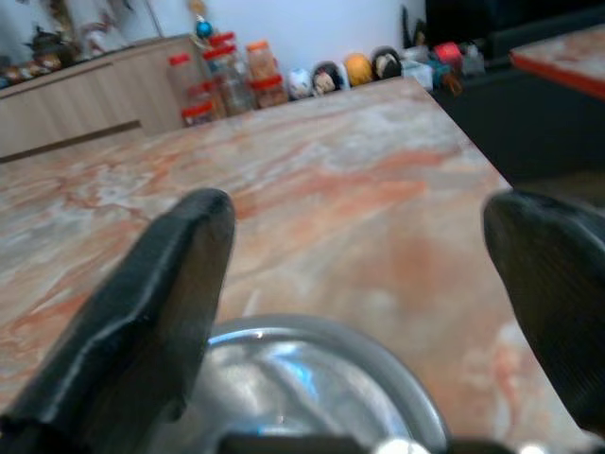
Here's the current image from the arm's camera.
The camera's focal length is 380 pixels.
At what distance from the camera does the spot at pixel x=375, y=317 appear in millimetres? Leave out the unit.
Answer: 193
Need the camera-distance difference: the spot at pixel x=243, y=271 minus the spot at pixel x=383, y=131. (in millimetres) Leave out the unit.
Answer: -177
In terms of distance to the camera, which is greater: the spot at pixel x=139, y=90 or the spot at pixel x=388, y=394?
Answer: spot at pixel x=139, y=90
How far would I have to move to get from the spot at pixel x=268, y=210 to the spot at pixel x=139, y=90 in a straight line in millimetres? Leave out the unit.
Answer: 901
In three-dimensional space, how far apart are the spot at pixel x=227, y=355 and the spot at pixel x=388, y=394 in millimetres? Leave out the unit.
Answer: 63
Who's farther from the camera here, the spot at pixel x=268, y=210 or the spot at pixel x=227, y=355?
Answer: spot at pixel x=268, y=210
